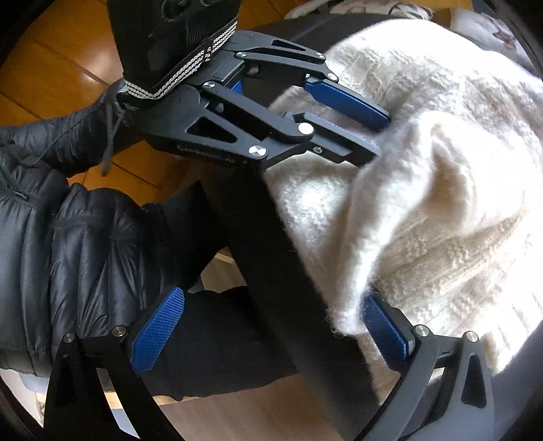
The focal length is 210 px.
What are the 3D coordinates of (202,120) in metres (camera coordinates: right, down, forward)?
(-0.031, -0.050, 0.087)

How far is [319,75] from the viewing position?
9.5cm

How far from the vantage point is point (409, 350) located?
0.050m

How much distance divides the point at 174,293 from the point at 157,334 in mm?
26

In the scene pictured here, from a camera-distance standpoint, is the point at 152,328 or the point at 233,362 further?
the point at 233,362

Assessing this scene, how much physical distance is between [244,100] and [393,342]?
0.124 meters

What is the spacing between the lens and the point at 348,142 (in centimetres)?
9.0

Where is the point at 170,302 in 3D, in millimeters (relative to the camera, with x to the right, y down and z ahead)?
(-50, 39, 94)

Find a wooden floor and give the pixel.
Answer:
(51,68)

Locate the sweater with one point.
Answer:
(441,204)

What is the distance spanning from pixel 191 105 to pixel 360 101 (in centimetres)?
9.2

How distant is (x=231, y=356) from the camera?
0.714 feet

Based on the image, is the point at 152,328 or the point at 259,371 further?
the point at 259,371

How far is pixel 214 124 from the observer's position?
8.6 centimetres

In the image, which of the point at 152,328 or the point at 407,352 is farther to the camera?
the point at 152,328

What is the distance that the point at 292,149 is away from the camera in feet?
0.295

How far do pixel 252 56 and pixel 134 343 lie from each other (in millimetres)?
155

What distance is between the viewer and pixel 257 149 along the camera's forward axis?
86 mm

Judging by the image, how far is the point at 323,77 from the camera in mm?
95
